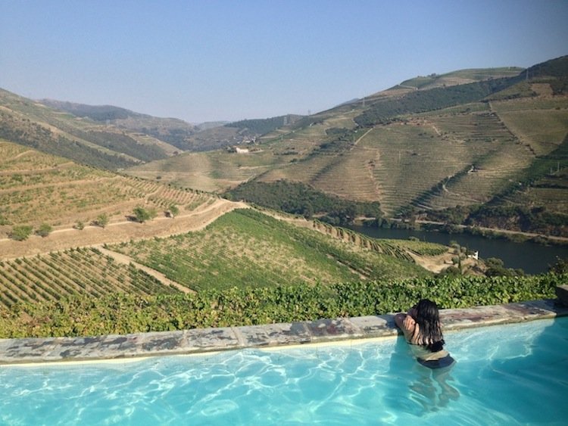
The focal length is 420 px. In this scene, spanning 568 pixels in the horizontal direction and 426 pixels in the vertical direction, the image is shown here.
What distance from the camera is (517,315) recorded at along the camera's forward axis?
312 inches

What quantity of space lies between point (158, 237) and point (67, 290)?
49.6 feet

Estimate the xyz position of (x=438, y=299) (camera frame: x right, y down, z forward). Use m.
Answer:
(3.33, 1.86, 9.01)

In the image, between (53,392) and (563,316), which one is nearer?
(53,392)

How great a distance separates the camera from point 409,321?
706 centimetres

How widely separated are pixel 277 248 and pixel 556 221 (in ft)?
170

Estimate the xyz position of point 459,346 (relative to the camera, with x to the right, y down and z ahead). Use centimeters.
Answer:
(314, 239, 747)

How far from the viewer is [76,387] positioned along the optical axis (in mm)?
6246

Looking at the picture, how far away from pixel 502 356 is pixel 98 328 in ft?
24.6

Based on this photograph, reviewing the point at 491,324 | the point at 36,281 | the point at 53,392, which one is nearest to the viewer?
the point at 53,392

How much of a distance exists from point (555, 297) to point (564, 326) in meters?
1.70

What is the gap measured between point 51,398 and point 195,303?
3469mm

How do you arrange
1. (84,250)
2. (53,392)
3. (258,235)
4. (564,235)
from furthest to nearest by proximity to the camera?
(564,235), (258,235), (84,250), (53,392)

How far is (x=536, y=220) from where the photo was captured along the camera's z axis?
71.8m

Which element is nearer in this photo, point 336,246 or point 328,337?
point 328,337

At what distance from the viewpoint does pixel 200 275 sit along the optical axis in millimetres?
34469

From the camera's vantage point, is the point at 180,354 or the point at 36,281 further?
the point at 36,281

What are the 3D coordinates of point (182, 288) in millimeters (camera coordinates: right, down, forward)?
(-7564, 5624, 30984)

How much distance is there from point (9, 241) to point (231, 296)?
2973 centimetres

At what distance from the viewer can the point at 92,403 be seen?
6113mm

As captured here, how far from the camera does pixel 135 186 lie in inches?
2058

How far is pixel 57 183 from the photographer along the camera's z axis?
146 feet

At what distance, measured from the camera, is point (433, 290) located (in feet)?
31.9
